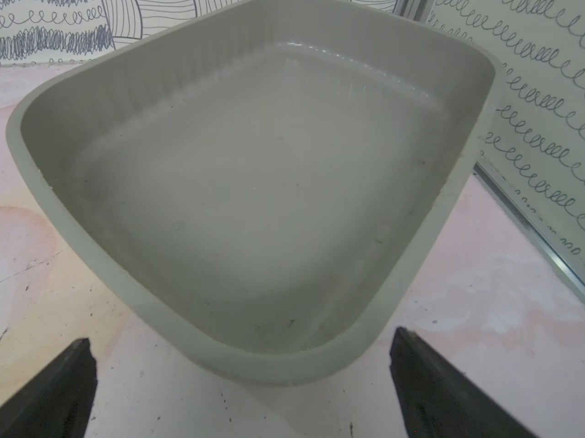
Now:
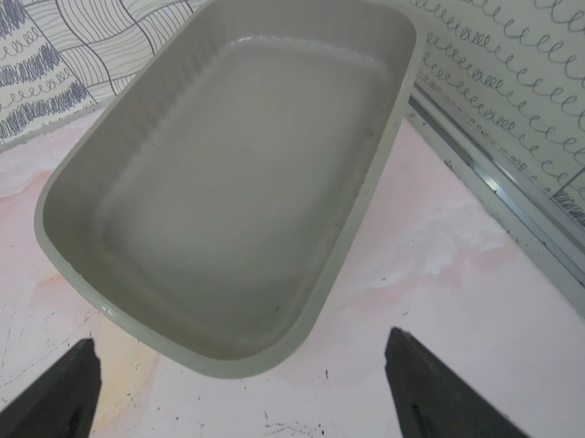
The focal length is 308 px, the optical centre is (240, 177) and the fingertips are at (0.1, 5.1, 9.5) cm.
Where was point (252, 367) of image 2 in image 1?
[268, 370]
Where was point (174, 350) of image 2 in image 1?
[162, 314]
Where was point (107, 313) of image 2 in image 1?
[83, 254]
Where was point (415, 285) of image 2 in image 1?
[476, 340]
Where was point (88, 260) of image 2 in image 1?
[63, 193]
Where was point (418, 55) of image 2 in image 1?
[493, 97]
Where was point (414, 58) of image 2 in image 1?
[491, 98]
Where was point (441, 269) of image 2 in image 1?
[508, 329]
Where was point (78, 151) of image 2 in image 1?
[91, 67]
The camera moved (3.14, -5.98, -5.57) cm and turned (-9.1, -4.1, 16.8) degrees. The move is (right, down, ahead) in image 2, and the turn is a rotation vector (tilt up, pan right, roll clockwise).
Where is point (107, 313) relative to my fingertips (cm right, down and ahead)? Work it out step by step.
In image 1: (83, 254)
Lens distortion: small
Corrected for the turn = (83, 254) rotated by (9.1, 4.1, -16.8) degrees = (134, 239)
Shift in y = 239 − 313 = -74 px
Pixels from centre = 239 − 177 = 62 px
Depth = (focal length × move down − pixels from centre × move ahead) ÷ shift = (308 × (-5.98) − 62 × (-5.57)) ÷ (-74) = (-1841.84 − (-345.34)) ÷ (-74) = -1496.5 ÷ (-74) = 20.2 cm
Right of the camera ≈ -8.8 cm
Down from the camera ≈ 8.4 cm
From the fingertips = (right, down, depth) − fingertips = (-8.8, 8.4, 20.2) − (0.1, 5.1, 9.5) = (-8.9, 3.3, 10.7) cm
Between the fingers? no
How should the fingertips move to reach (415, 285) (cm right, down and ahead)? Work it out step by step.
In image 1: (476, 340)
Lens distortion: small
Corrected for the turn = (476, 340) rotated by (9.1, 4.1, -16.8) degrees = (530, 214)
Shift in x = 530 − 415 = 115 px
Pixels from centre = 530 − 240 = 290 px
Depth = (focal length × move right − pixels from centre × move ahead) ÷ shift = (308 × 3.14 − 290 × (-5.57)) ÷ 115 = (967.12 − (-1615.3)) ÷ 115 = 2582.42 ÷ 115 = 22.5 cm
Right of the camera ≈ 12.8 cm
Down from the camera ≈ 7.4 cm
From the fingertips = (right, down, depth) − fingertips = (12.8, 7.4, 22.5) − (0.1, 5.1, 9.5) = (12.7, 2.3, 13.0) cm
Between the fingers? no
